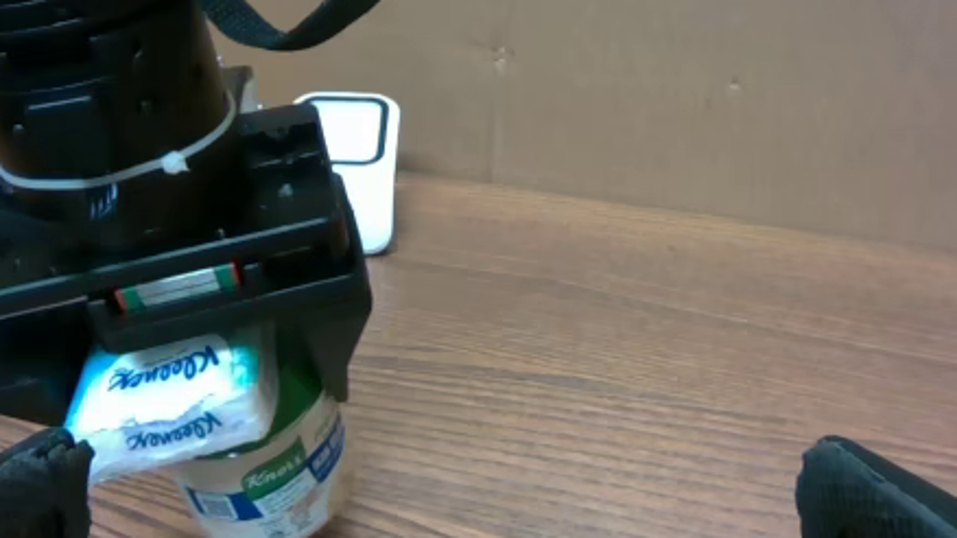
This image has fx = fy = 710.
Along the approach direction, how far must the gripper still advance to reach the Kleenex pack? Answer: About 2.8 inches.
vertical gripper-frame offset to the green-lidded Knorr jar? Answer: Down: 4.5 inches.
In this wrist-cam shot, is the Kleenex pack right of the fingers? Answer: No.
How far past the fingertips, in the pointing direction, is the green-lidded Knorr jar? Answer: About 4.1 inches.
